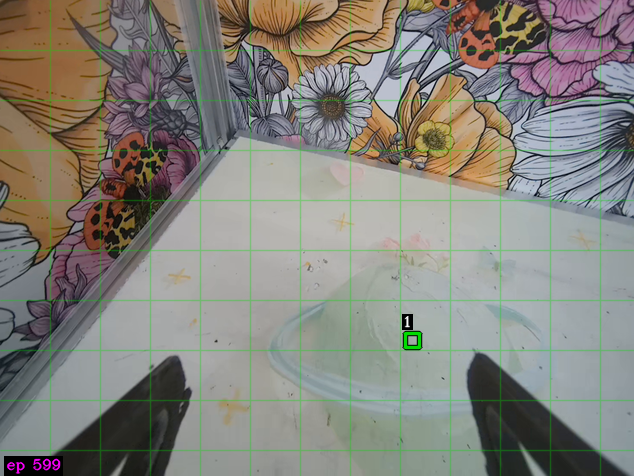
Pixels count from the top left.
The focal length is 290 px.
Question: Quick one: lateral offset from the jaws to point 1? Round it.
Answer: right 8 cm

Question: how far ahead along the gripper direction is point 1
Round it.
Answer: 14 cm

